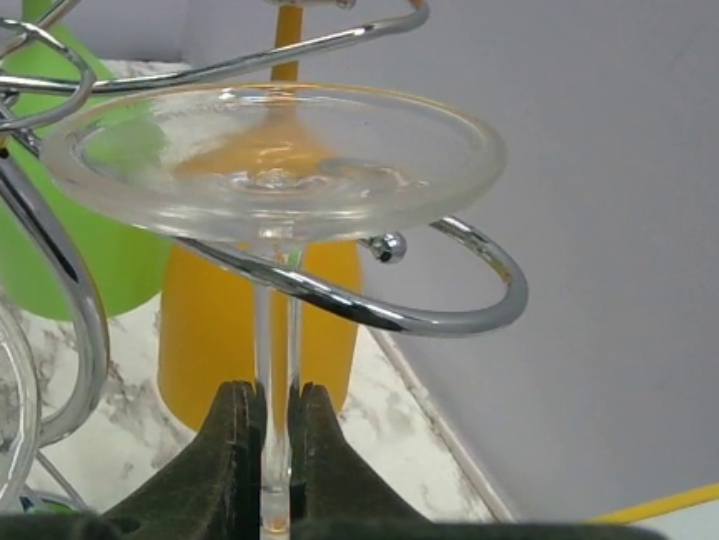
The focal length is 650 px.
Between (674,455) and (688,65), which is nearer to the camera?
(688,65)

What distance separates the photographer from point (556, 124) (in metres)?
0.452

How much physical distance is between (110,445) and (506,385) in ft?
0.973

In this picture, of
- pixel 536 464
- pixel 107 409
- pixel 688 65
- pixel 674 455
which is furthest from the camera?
pixel 536 464

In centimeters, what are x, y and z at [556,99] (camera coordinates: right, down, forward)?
(13.0, -11.2, 45.0)

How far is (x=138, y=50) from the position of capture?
89.8cm

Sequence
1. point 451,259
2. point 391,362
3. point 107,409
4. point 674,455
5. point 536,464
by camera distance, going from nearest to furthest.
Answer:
1. point 674,455
2. point 107,409
3. point 536,464
4. point 451,259
5. point 391,362

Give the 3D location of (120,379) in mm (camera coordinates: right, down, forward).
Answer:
(-178, 81, 470)

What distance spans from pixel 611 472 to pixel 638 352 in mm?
87

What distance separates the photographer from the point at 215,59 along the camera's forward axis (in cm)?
85.5

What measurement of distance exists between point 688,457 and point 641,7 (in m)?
0.266

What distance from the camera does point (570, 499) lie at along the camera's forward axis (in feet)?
1.545

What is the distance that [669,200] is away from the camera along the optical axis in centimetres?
39.5

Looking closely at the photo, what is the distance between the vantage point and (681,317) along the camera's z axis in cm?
39.6

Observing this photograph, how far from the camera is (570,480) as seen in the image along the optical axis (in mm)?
469

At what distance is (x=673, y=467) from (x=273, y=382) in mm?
359

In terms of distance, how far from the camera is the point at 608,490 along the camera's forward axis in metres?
0.445

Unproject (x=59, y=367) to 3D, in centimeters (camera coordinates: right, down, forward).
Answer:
(-22.0, 7.1, 45.9)

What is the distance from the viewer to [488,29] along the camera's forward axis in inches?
19.28

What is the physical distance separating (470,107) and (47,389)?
375mm

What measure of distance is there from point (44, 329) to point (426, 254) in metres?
0.317

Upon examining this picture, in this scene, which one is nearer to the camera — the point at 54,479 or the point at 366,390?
the point at 54,479

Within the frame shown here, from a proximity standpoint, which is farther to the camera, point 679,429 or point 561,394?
point 561,394
